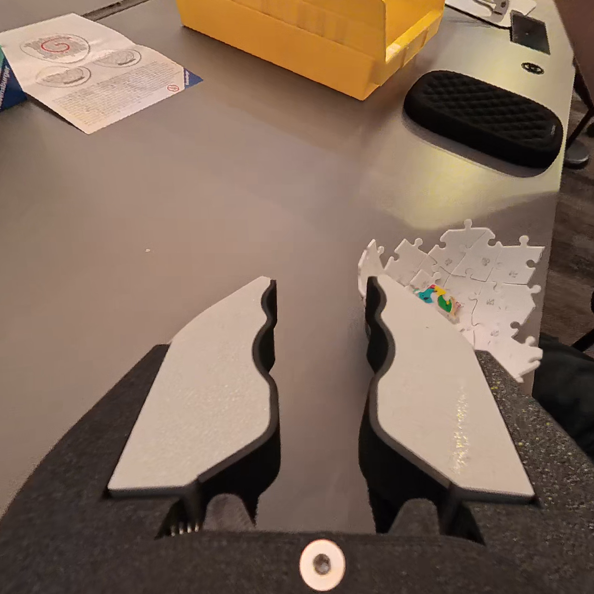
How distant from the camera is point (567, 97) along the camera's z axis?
1.642 feet

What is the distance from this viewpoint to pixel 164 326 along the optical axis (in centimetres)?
25.1

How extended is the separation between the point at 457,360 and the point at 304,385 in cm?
15.7

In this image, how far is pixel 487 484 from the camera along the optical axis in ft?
0.198

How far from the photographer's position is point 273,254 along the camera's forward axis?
294 mm

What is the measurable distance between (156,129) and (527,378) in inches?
15.21

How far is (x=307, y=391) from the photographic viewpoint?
0.233 meters

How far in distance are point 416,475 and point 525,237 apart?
9.11 inches

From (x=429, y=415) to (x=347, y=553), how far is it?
3.3 centimetres

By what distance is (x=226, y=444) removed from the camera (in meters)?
0.070

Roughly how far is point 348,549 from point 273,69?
1.692ft

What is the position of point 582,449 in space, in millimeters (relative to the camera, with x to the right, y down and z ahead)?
(288, 155, 349)

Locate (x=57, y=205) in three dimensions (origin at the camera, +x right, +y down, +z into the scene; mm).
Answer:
(-183, -69, 304)

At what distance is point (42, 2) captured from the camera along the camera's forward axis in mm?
498

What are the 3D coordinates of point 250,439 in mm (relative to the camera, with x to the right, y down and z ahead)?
(-8, 27, 70)

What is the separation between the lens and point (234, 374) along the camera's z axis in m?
0.086

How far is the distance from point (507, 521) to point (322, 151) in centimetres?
36.9

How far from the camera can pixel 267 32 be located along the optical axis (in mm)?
437
